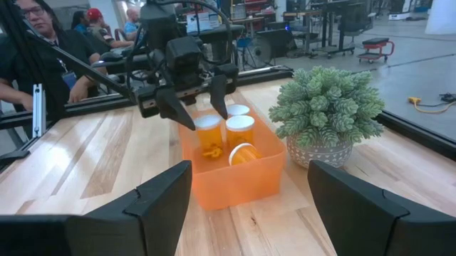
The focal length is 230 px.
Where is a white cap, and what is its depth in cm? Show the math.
Location: (206, 121)
Endpoints: (195, 126), (220, 118)
Span in pixels = sqrt((220 - 195)**2 + (126 - 118)**2) = 26 px
Real span ~ 4.3 cm
Distance = focal length * real span / span in pixels = 230 * 4.3 / 26 = 38.0 cm
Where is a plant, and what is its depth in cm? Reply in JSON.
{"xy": [328, 107], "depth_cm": 29.1}
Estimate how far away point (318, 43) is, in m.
3.726
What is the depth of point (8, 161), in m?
0.472
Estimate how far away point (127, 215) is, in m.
0.058
